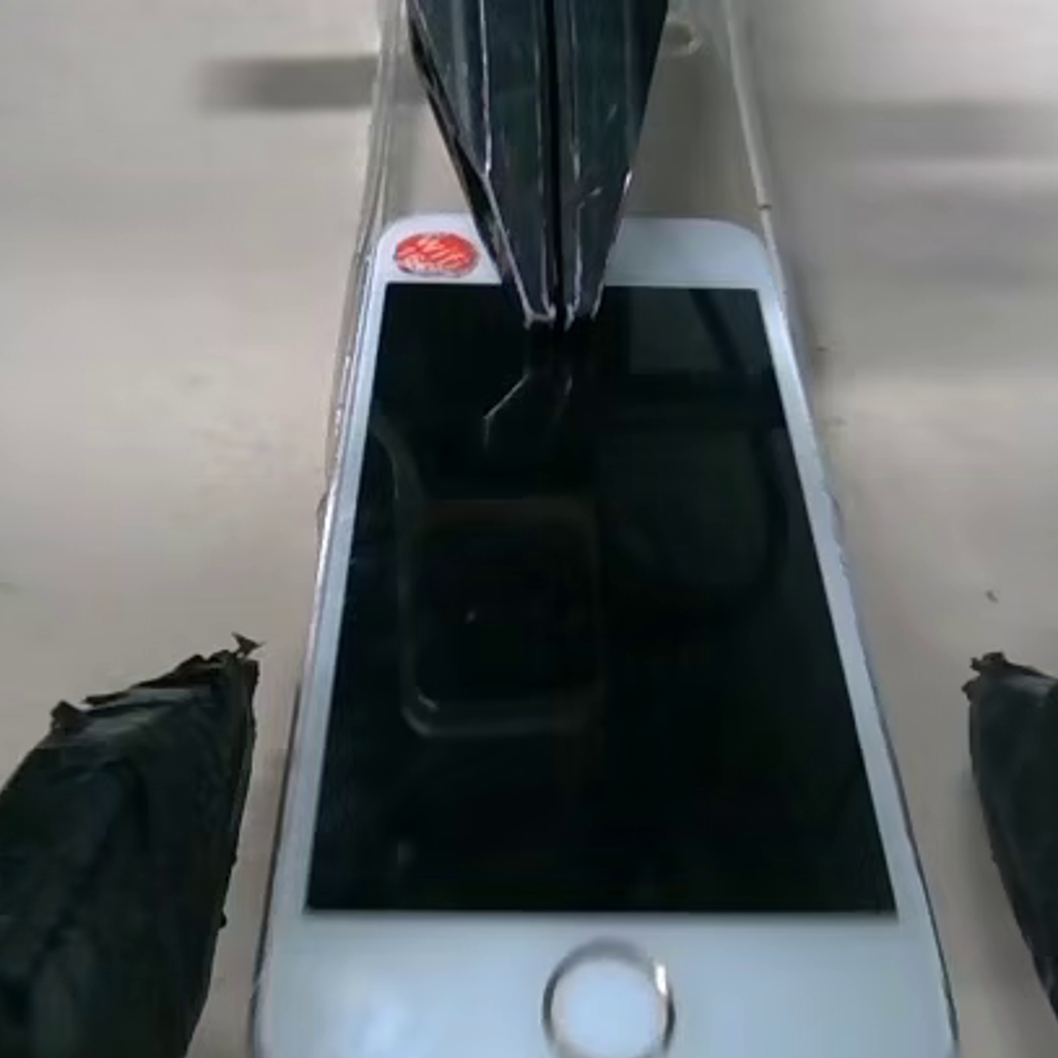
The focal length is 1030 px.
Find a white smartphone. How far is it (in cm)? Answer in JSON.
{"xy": [601, 877], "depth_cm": 8.7}
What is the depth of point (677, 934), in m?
0.08
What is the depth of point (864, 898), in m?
0.09
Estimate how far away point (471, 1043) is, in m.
0.08
